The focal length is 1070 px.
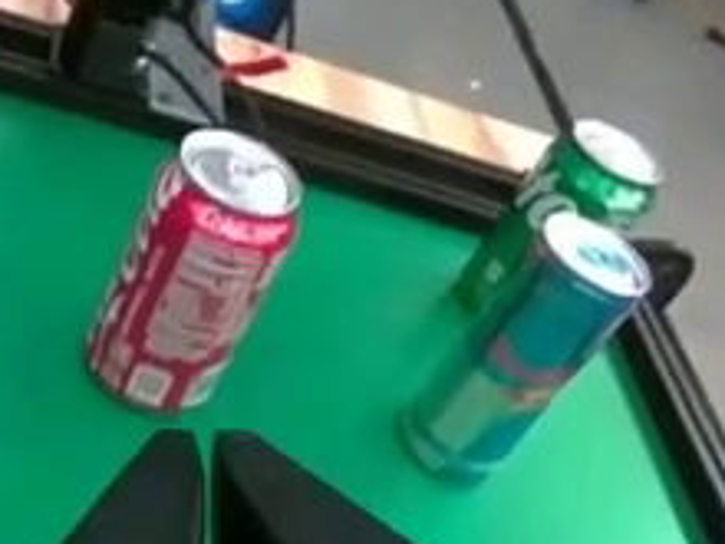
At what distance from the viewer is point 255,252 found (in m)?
0.439

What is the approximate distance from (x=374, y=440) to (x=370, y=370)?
5.3 centimetres

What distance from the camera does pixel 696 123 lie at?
361.4cm

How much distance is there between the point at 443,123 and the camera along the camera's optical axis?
87.5cm

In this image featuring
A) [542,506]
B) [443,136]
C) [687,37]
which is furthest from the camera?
[687,37]

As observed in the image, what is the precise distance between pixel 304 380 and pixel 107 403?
11.6cm

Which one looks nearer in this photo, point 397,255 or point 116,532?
point 116,532

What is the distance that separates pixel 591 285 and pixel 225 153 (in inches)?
6.53

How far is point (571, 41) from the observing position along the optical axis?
147.10 inches

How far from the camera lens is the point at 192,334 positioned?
45.9 cm

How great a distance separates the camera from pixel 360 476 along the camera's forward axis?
52.8 centimetres

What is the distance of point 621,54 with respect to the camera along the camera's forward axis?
3.847 metres

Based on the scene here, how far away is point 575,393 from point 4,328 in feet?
1.115

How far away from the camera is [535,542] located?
55.0 centimetres

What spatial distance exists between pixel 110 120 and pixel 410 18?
8.921ft

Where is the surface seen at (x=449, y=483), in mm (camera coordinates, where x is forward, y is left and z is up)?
(555, -40, -105)

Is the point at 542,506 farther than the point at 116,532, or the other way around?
the point at 542,506

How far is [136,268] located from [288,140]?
11.43 inches

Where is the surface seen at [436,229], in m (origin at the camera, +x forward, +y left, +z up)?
(0.742, -0.044, 0.028)

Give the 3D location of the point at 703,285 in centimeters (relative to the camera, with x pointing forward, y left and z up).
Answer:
(279.5, -78.5, -3.3)

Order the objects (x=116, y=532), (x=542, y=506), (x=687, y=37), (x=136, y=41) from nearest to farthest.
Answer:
1. (x=116, y=532)
2. (x=542, y=506)
3. (x=136, y=41)
4. (x=687, y=37)

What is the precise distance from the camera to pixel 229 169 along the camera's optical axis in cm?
44.8
